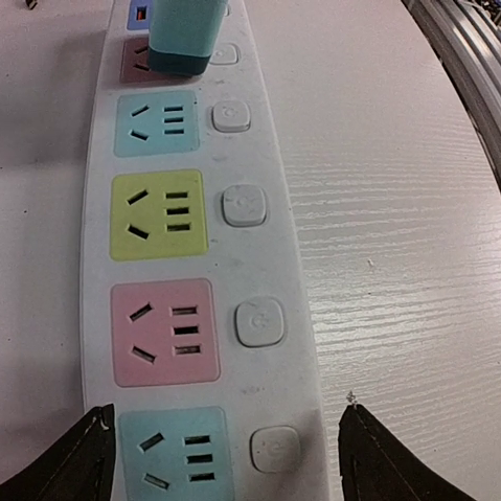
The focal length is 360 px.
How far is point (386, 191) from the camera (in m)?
0.170
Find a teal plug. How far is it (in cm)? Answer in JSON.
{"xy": [183, 25], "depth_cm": 12.4}
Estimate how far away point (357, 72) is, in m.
0.200
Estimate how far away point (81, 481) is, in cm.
7.0
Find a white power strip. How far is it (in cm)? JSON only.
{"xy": [200, 345], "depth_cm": 10.9}
